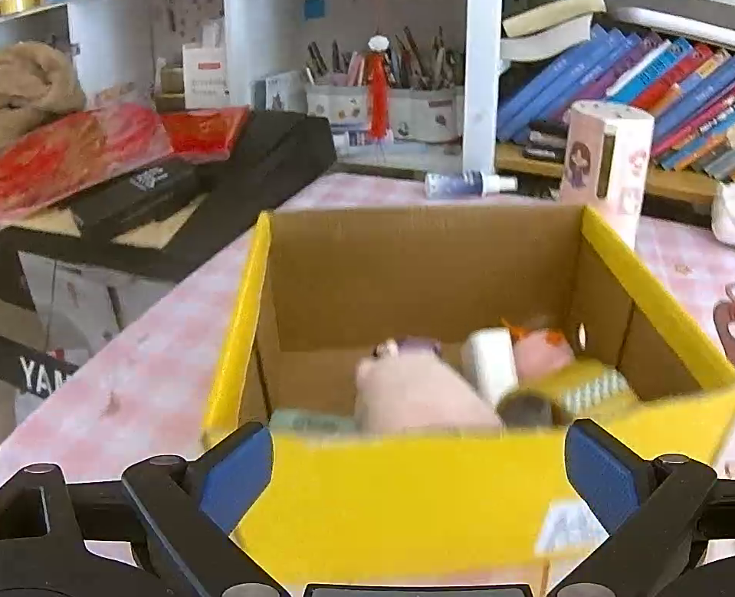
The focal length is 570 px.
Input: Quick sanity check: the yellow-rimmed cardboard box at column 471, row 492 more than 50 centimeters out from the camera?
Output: No.
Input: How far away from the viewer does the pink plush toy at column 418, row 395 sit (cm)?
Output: In this image, the depth of the pink plush toy at column 418, row 395 is roughly 28.6 centimeters.
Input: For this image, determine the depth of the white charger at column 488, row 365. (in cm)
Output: The white charger at column 488, row 365 has a depth from the camera of 33.8 centimeters.
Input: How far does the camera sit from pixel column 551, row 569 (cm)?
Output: Pixel column 551, row 569 is at a depth of 26.9 centimeters.
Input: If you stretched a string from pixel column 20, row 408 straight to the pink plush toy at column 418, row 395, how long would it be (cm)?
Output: A straight line from pixel column 20, row 408 to the pink plush toy at column 418, row 395 would be 128.9 centimeters long.
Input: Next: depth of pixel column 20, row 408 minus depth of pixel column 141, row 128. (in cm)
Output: From the viewpoint, pixel column 20, row 408 is farther than pixel column 141, row 128 by approximately 41.4 centimeters.
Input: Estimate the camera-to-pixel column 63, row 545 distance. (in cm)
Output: The range from the camera to pixel column 63, row 545 is 6.7 centimeters.
